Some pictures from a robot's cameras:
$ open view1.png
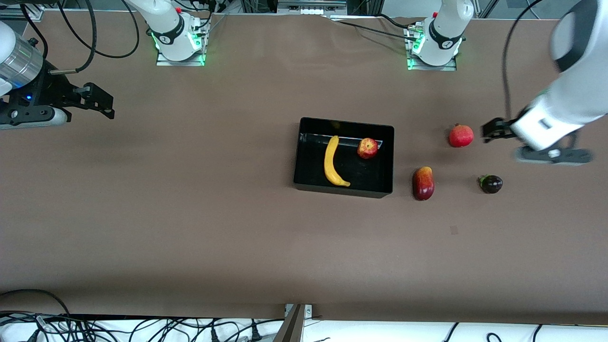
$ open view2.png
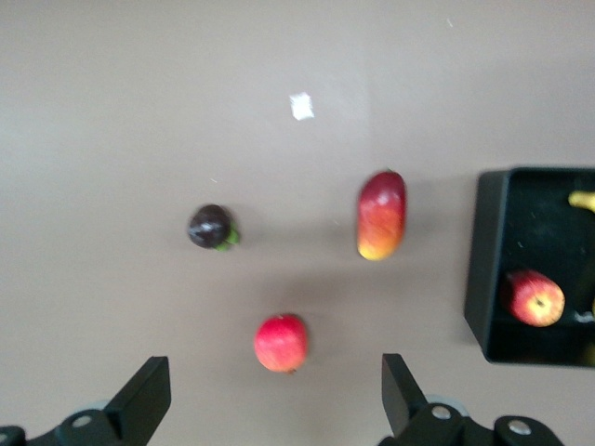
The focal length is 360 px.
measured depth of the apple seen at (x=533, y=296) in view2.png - 45.5 centimetres
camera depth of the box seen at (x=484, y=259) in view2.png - 46.0 centimetres
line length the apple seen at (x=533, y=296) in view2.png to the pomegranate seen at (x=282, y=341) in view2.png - 33.0 centimetres
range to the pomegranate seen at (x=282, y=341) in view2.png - 48.9 centimetres
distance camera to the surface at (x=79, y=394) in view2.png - 61.4 centimetres
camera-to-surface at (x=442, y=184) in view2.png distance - 49.5 centimetres
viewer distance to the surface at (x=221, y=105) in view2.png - 49.8 centimetres
